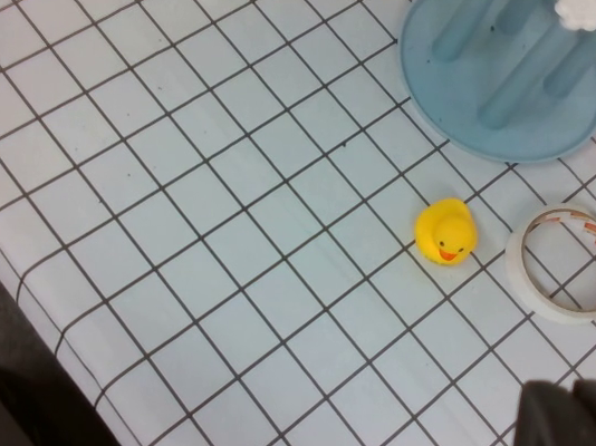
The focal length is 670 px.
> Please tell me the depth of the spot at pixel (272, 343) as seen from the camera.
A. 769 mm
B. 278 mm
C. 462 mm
C
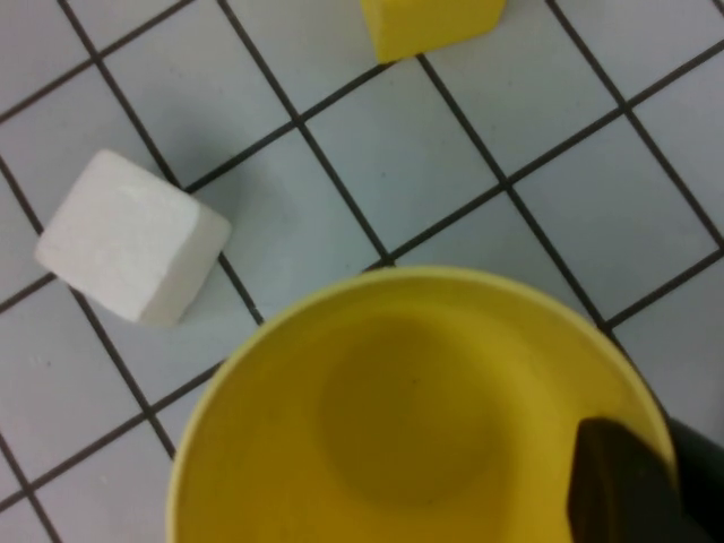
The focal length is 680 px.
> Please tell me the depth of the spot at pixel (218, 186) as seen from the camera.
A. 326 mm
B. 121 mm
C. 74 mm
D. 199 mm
D
